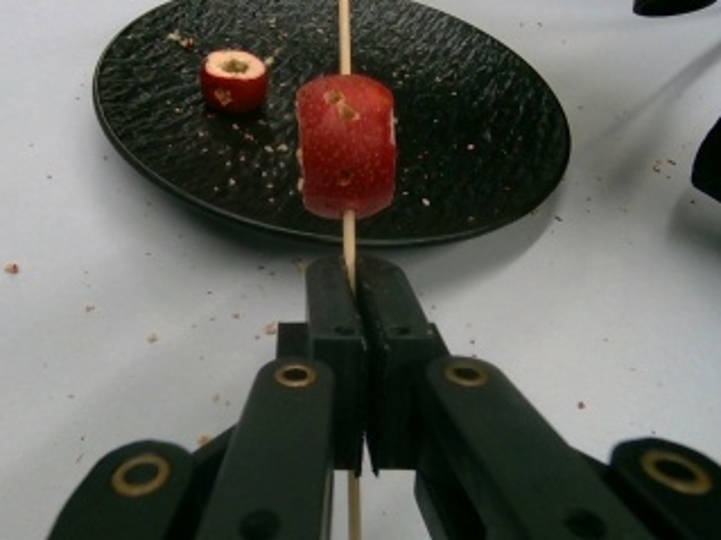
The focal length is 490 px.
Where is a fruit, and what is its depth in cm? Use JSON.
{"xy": [342, 102], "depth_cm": 8.3}
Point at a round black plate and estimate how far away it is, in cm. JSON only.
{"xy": [482, 125], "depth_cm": 22.6}
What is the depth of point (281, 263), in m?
0.177
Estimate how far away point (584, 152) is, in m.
0.243
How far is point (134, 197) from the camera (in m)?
0.192
